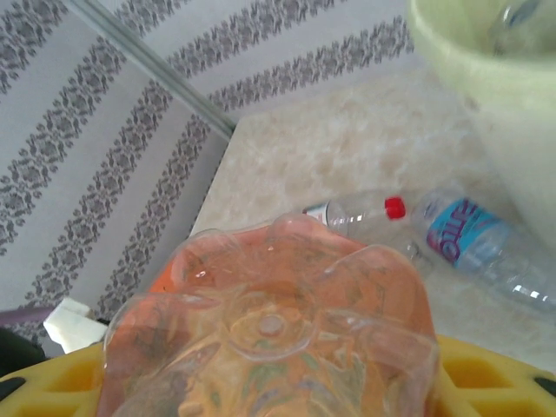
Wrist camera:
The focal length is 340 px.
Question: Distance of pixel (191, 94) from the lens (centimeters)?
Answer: about 88.7 centimeters

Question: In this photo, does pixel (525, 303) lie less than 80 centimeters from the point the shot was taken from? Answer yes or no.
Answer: yes

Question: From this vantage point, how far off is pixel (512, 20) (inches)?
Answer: about 10.7 inches

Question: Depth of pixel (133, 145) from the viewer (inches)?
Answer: about 31.4 inches

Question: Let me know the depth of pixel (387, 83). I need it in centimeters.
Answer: about 63.9 centimeters

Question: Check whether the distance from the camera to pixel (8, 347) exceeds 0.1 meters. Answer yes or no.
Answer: yes

